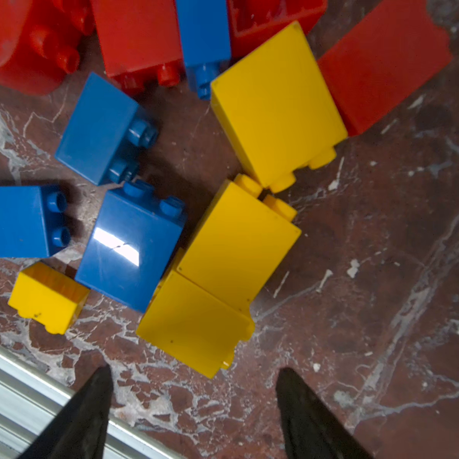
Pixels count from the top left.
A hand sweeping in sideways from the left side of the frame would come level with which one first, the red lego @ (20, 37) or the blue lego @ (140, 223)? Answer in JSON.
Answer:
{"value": "the red lego"}
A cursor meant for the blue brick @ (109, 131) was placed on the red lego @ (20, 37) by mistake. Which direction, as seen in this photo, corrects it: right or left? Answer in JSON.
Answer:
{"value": "right"}
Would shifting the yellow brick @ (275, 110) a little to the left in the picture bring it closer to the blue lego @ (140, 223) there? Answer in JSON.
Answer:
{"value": "yes"}
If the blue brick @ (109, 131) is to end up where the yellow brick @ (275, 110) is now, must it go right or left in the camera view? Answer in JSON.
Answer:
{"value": "right"}
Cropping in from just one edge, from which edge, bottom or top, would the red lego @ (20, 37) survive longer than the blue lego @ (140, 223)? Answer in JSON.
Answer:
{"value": "bottom"}
